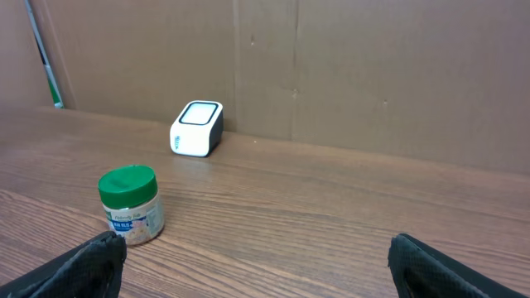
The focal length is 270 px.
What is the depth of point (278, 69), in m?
0.604
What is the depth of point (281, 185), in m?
0.475
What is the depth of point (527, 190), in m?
0.458
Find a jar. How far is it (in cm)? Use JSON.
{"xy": [127, 185], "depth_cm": 31.7}
